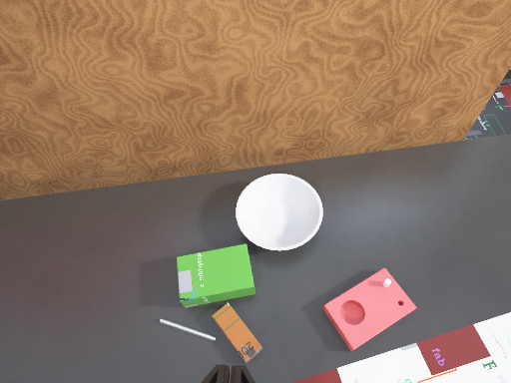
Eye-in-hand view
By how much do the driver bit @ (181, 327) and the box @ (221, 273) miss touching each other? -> 0.6 inches.
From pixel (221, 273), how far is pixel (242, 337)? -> 2.3 inches.
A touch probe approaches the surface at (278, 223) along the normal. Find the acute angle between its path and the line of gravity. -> 0°.
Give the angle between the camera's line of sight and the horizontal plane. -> 59°.
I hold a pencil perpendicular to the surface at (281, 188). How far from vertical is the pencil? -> 49°.
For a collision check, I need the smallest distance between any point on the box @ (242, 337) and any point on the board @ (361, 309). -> 2.6 inches.
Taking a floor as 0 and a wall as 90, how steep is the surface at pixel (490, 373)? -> 0°.
